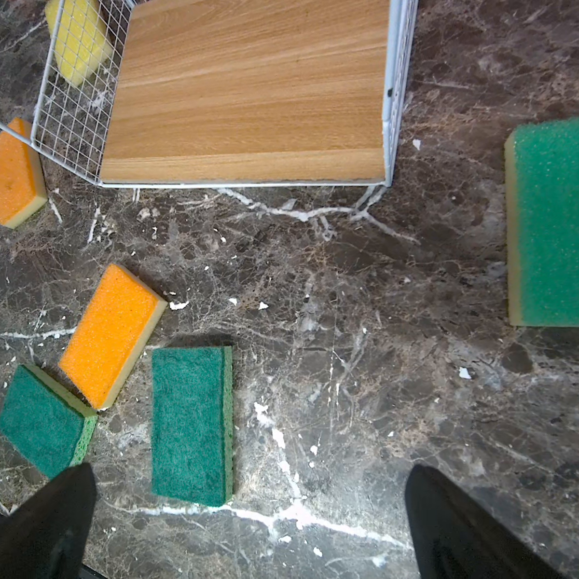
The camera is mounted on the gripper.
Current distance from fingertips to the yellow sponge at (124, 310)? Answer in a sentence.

From the end effector fingertips to the yellow sponge at (124, 310) it is 0.250 meters.

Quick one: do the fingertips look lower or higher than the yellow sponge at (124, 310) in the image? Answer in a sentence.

In the image, the fingertips appear lower than the yellow sponge at (124, 310).

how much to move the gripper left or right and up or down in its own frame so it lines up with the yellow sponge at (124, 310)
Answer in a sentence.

To center the yellow sponge at (124, 310) on the tool axis, the gripper moves 0.120 meters left and 0.062 meters down.

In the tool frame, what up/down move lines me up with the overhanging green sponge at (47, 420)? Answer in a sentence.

The up/down move of the end effector in its own frame that lines it up with the overhanging green sponge at (47, 420) is 0.167 meters down.

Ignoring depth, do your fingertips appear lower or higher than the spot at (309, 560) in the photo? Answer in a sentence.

In the photo, the fingertips appear higher than the spot at (309, 560).

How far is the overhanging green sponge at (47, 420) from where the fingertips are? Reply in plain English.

Distance from the fingertips to the overhanging green sponge at (47, 420): 0.322 meters.

